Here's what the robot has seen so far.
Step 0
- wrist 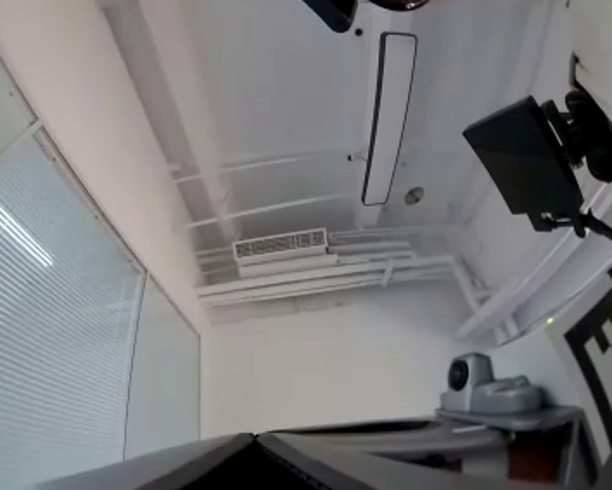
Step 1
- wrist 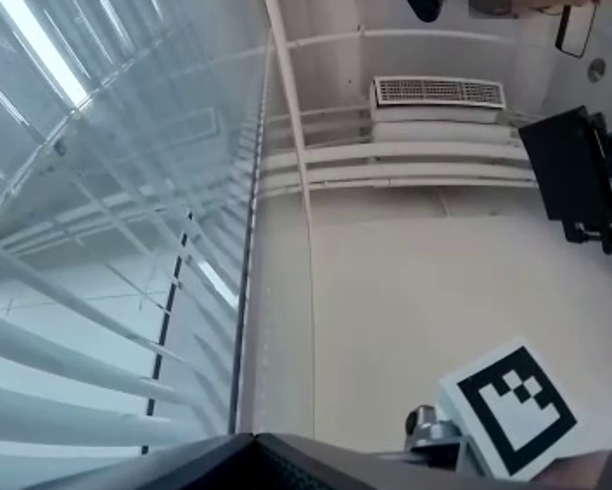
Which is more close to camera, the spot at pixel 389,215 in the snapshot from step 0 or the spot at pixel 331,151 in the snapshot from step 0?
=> the spot at pixel 331,151 in the snapshot from step 0
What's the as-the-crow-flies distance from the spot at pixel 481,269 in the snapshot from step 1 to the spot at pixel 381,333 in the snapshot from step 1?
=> 1.10 m
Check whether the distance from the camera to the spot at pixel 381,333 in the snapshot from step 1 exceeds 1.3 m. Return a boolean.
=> true
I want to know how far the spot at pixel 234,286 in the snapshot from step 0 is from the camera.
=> 2.87 m
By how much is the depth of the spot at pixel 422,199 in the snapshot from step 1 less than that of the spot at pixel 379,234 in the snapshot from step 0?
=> 0.95 m
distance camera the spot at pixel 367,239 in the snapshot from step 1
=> 2.34 m
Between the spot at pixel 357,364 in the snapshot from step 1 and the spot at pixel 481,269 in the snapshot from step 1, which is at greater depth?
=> the spot at pixel 481,269 in the snapshot from step 1
